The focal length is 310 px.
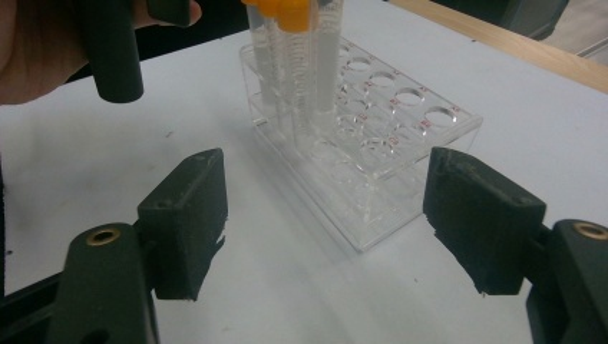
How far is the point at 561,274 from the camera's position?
0.061 metres

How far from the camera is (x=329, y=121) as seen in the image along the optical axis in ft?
0.588

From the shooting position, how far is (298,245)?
20.2 cm

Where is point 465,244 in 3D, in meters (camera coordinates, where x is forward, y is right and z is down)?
(0.086, 0.045, 0.020)

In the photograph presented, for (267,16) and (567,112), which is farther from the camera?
(567,112)

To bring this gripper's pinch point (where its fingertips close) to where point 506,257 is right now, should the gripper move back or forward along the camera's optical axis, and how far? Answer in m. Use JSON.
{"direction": "back", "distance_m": 0.037}

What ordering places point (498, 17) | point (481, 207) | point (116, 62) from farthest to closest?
point (498, 17)
point (116, 62)
point (481, 207)

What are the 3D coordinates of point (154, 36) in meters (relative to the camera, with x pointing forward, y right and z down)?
(0.426, -0.205, -0.188)

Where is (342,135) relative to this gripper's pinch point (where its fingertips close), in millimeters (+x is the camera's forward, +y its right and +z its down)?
(58, 12, -29)

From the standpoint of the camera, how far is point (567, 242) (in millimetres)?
63

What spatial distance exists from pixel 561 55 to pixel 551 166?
0.790 feet

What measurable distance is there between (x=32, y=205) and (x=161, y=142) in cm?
10.2

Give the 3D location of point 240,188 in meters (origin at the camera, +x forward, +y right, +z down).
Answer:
(0.235, -0.047, 0.012)

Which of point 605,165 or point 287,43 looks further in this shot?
point 605,165

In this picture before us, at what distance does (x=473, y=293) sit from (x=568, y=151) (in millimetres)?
161

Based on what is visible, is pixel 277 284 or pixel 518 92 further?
pixel 518 92

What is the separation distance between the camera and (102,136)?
280 mm

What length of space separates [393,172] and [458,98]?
19.7cm

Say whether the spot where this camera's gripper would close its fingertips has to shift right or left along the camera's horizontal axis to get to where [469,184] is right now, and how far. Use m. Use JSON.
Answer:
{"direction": "right", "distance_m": 0.036}

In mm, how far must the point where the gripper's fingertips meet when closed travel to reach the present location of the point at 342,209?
98

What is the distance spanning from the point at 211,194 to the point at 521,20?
1.746 metres

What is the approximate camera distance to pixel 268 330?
169 mm

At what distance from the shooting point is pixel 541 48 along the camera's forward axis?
15.63 inches

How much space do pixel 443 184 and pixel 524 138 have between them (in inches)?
8.74

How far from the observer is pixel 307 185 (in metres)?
0.235

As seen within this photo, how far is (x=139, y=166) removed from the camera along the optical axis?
253mm

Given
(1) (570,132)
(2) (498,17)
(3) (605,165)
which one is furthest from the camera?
(2) (498,17)
